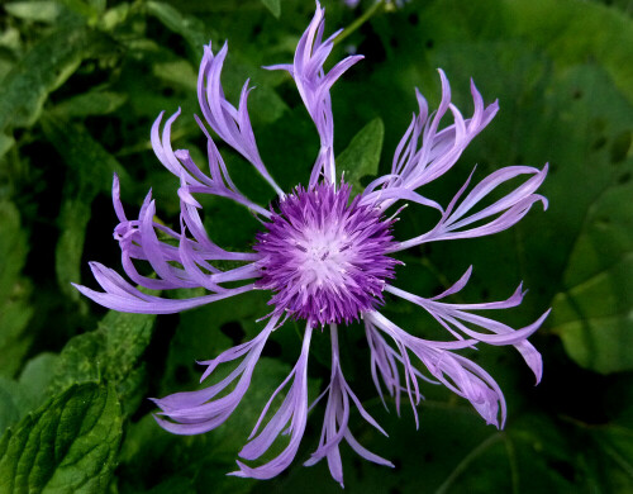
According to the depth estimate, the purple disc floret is 11.9cm from the camera.
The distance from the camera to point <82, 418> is 11.8cm.
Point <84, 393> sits 11.7cm from the camera.
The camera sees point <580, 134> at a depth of 15.2cm.
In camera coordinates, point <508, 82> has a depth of 15.1cm.
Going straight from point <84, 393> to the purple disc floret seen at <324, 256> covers 3.3cm.
